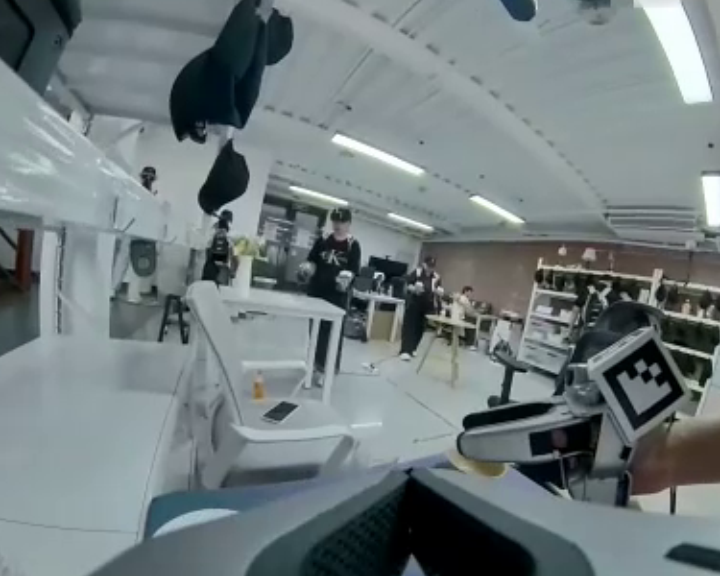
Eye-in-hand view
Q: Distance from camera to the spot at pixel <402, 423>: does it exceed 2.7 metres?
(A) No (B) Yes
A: (A)
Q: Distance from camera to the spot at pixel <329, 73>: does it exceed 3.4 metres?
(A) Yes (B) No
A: (B)
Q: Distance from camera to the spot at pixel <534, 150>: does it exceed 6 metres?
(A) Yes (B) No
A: (B)
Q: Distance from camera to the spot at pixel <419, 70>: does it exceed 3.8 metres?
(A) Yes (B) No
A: (B)
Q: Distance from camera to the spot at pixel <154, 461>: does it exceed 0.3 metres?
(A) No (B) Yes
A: (B)
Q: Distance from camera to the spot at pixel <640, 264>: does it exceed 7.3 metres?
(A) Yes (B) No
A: (B)
